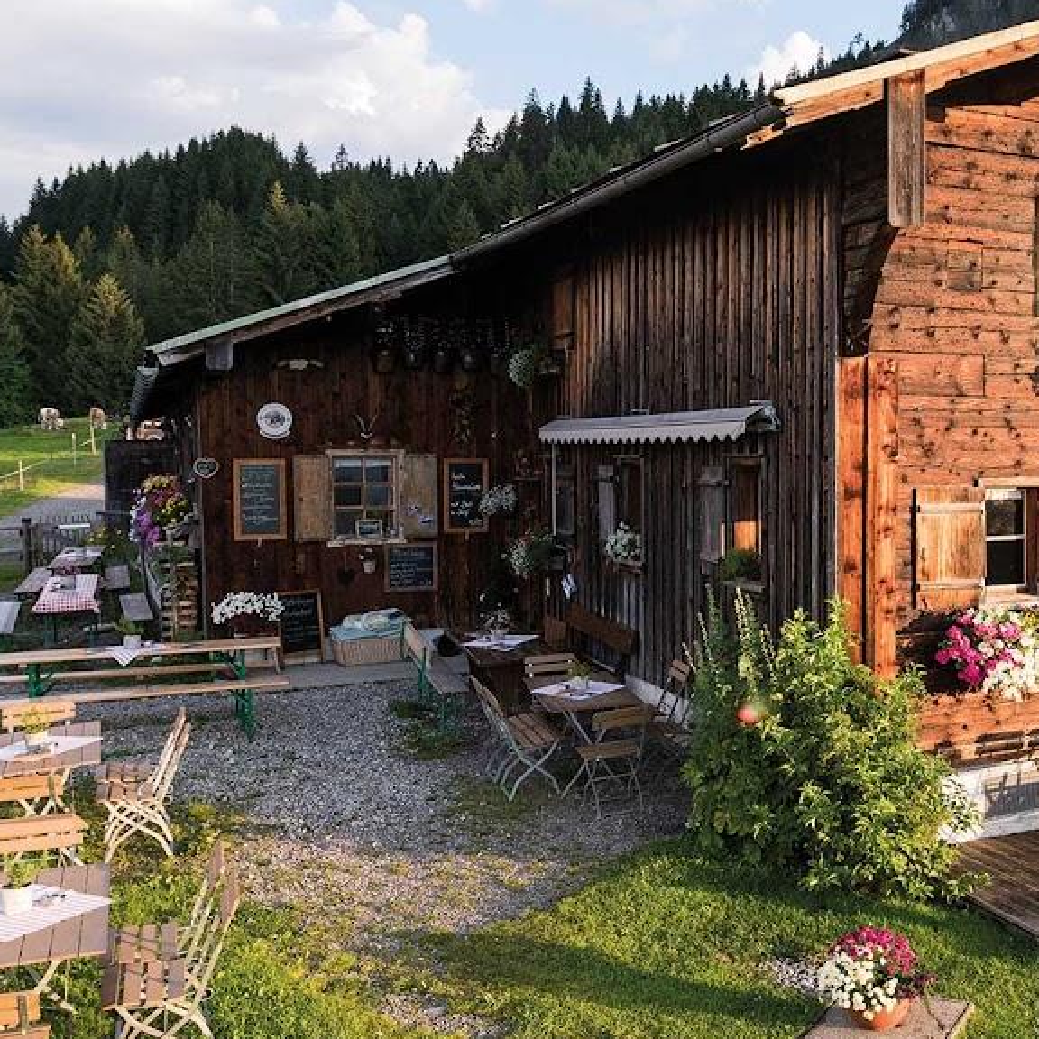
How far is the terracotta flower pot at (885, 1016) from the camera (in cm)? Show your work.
Edge pixels: (851, 1020), (914, 1004)
True span ≈ 36.4 cm
Span in the image = √((914 − 851)² + (1020 − 1004)²) = 65 px
Focal length ≈ 1130 px
Depth = focal length × true span ÷ span in the image = 1130 × 36.4 ÷ 65 = 632.8 cm
